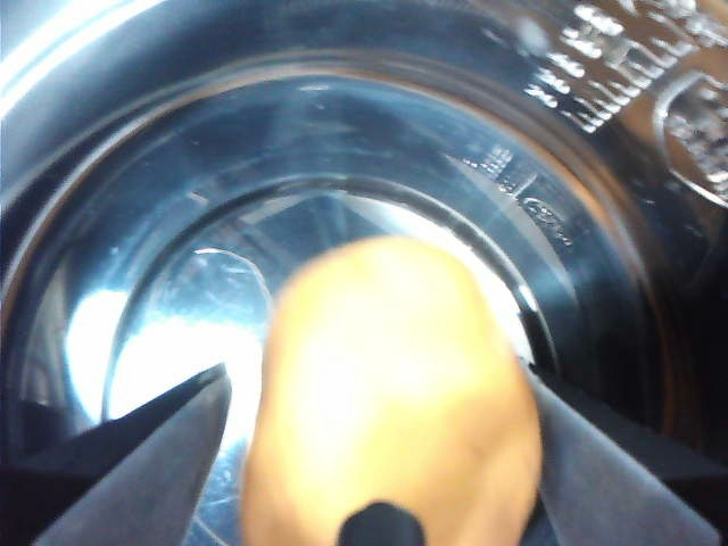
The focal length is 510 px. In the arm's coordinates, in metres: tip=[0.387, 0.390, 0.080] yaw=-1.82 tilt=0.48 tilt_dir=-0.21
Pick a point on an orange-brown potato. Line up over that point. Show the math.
Orange-brown potato: at (393, 386)
Spot straight below the gripper: (372, 370)
Error right in the image ≈ 0.005 m
Error up in the image ≈ 0.001 m
Image right, in the arm's axes = (cos(yaw), sin(yaw)) = (cos(-1.82), sin(-1.82)) = (-0.247, -0.969)
Image up, in the arm's axes = (-sin(yaw), cos(yaw)) = (0.969, -0.247)
Move = error right * image right + error up * image up = 0.005 * (-0.247, -0.969) + 0.001 * (0.969, -0.247) = (0.000, -0.005) m
Target = tip + move = (0.387, 0.390) + (0.000, -0.005) = (0.387, 0.385) m
Distance to move = sqrt(0.000^2 + (-0.005)^2) = 0.005 m
Lined up before moving (within 0.02 m)? 0.005 < 0.02, so yes
